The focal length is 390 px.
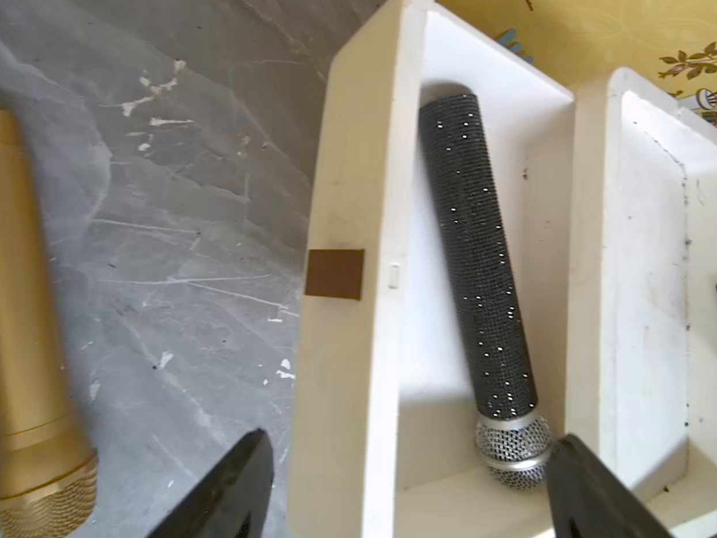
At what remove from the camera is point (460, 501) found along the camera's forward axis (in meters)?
0.229

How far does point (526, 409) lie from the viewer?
230 mm

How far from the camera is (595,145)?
0.680 feet

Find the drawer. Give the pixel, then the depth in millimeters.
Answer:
(356, 202), 171 millimeters

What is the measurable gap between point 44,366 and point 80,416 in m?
0.055

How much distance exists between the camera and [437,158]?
0.729 ft

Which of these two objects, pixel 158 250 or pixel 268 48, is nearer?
pixel 158 250

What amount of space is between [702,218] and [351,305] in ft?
1.020

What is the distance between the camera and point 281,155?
361mm

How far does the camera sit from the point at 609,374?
0.197m

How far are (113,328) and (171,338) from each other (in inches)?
1.48

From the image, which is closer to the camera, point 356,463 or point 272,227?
point 356,463

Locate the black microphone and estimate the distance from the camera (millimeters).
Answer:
(482, 285), 226 millimeters

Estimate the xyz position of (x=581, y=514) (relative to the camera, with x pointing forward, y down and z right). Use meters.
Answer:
(0.081, 0.049, 0.048)

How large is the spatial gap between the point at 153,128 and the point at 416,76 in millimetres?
232

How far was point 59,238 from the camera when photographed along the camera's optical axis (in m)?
0.281

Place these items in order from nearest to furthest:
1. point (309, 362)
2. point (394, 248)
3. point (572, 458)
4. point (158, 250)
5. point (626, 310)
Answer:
point (572, 458) → point (394, 248) → point (309, 362) → point (626, 310) → point (158, 250)

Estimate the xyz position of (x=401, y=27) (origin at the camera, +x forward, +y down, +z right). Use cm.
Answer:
(15.8, -9.8, 1.9)

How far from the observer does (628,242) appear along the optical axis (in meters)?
0.236
